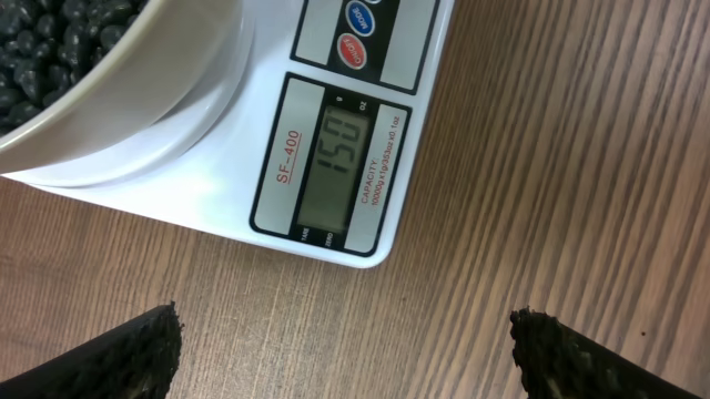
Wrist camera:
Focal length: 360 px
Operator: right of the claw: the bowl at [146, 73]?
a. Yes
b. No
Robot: b
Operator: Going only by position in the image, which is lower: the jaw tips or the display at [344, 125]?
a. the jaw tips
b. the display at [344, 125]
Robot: a
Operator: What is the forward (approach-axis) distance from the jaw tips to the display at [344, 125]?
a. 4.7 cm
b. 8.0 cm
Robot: b
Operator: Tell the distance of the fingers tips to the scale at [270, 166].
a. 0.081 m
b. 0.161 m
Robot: a
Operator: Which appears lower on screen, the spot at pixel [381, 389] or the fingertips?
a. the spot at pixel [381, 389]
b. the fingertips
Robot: a
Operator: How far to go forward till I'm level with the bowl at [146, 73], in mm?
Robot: 13 mm
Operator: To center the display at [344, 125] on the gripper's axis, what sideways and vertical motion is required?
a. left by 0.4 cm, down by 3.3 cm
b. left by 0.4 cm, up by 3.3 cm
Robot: b
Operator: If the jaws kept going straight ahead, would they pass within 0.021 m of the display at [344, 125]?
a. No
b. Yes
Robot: a
